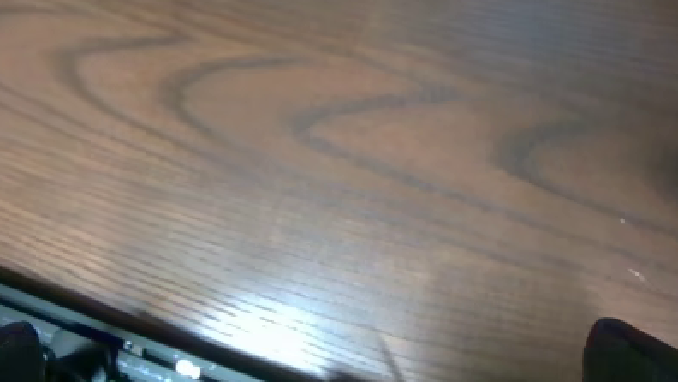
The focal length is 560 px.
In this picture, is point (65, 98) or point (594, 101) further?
point (65, 98)

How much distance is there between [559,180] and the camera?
352 millimetres

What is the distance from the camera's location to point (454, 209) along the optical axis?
1.180 ft

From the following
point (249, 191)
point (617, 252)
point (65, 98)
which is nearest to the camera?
point (617, 252)

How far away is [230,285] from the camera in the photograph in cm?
37.6

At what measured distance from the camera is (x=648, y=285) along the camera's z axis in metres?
0.340

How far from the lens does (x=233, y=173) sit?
0.383 m

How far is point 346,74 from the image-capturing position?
377 millimetres

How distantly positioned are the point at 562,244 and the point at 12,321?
36.8 centimetres

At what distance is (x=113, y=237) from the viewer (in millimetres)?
392

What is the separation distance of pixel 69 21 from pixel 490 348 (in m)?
0.383

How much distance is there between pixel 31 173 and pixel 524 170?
35.2 cm

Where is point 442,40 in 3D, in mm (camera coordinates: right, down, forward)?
(69, -101, 370)

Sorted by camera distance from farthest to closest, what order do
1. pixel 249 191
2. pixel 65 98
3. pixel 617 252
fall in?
pixel 65 98 → pixel 249 191 → pixel 617 252

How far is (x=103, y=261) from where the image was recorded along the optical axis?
0.391m

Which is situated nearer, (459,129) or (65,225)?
(459,129)

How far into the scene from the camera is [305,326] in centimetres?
36.6

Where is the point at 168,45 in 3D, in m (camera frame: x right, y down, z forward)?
(-0.126, -0.108, 0.399)

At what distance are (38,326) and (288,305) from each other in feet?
0.570

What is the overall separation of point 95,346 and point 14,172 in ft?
0.507

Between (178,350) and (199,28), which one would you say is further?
(199,28)

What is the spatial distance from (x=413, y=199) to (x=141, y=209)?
0.191 m

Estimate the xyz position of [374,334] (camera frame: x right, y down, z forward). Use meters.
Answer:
(0.022, 0.091, 0.360)
